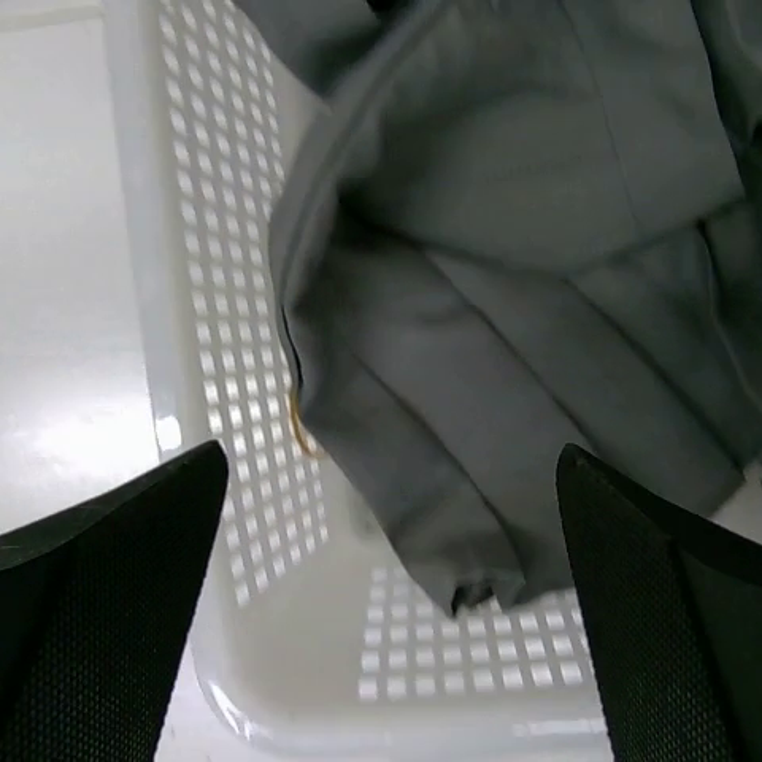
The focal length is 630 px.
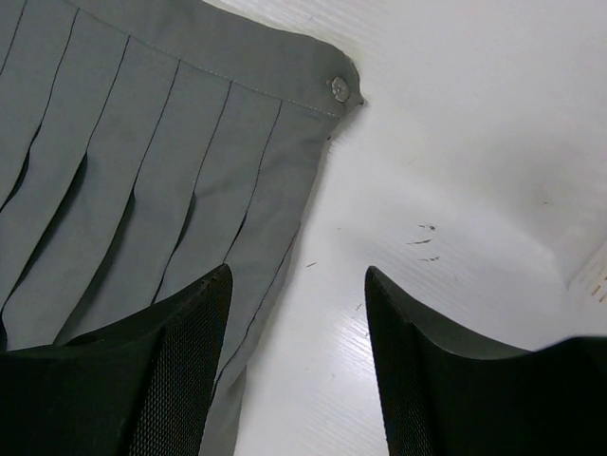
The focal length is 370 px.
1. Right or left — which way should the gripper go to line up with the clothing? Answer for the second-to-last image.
right
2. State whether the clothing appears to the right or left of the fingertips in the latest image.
left
